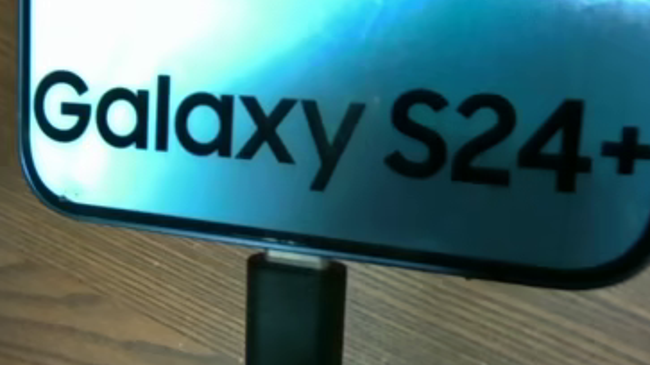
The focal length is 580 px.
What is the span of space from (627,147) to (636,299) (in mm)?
210

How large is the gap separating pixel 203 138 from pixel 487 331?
0.213m

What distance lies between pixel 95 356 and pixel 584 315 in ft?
0.774

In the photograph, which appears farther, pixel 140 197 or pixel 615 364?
pixel 615 364

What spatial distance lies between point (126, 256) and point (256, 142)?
25.1cm

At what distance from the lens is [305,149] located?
6.4 cm

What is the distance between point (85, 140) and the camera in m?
0.072

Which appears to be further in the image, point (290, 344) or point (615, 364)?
point (615, 364)

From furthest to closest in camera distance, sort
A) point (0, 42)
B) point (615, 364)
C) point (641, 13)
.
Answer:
point (0, 42) → point (615, 364) → point (641, 13)

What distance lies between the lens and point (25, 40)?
0.236 ft

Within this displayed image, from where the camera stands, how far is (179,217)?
0.070m

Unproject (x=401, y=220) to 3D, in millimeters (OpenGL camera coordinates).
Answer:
(8, -4, -62)

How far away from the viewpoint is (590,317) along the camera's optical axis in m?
0.241

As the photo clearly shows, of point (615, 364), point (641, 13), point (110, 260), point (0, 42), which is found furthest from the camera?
point (0, 42)

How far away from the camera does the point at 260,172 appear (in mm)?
66

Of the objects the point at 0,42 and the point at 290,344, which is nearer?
the point at 290,344

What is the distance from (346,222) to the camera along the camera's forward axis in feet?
0.210

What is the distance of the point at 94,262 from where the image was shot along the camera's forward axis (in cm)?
29.9

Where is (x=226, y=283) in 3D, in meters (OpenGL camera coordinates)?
(-0.048, -0.049, -0.280)

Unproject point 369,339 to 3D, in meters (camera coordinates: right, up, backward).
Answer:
(0.020, -0.071, -0.263)

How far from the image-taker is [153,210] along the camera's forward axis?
0.071 metres

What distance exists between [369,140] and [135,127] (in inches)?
1.14

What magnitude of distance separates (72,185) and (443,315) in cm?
20.8
